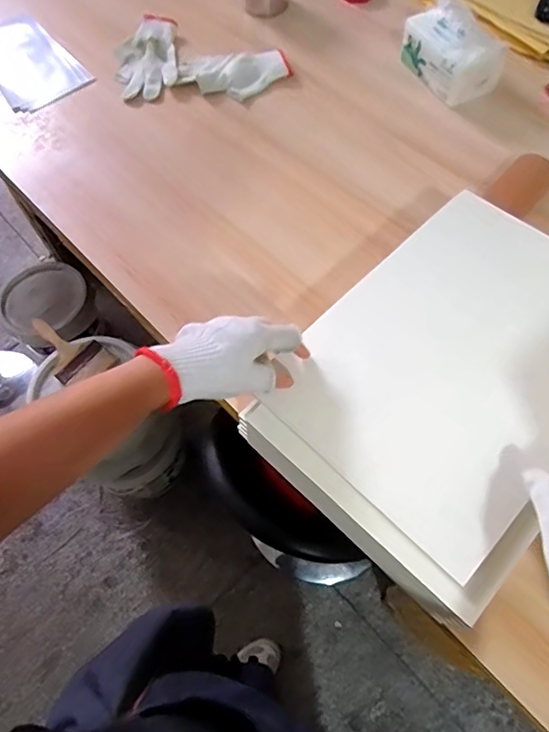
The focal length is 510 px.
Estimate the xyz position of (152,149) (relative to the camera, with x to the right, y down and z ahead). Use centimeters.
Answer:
(-19.3, -34.3, 80.8)

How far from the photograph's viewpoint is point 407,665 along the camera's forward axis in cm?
117.1

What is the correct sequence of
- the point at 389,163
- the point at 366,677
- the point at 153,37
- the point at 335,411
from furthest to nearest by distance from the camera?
1. the point at 366,677
2. the point at 153,37
3. the point at 389,163
4. the point at 335,411

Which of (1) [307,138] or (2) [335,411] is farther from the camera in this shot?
(1) [307,138]

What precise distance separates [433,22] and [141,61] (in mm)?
486

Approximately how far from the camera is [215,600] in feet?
4.133

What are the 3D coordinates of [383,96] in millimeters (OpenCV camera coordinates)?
(176, -435, 822)

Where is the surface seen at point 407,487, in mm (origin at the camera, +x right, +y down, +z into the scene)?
(127, 116, 484)

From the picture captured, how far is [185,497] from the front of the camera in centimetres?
134.0

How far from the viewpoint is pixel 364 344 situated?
1.761ft

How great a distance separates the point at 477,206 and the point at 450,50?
327 millimetres

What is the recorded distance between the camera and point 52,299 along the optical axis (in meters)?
1.382

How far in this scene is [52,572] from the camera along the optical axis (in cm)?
129.9

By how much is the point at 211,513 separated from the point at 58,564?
0.411 meters

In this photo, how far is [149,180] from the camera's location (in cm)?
78.9

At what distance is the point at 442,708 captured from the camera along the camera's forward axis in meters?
1.141

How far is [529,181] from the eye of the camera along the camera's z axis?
70.7 cm

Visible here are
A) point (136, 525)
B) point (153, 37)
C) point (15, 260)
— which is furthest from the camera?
point (15, 260)

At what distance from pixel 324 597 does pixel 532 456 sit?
923mm

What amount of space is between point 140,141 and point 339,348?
52.7 cm

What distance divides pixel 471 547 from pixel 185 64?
2.842 feet

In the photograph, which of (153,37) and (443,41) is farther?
(153,37)

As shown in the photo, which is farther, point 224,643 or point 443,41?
point 224,643
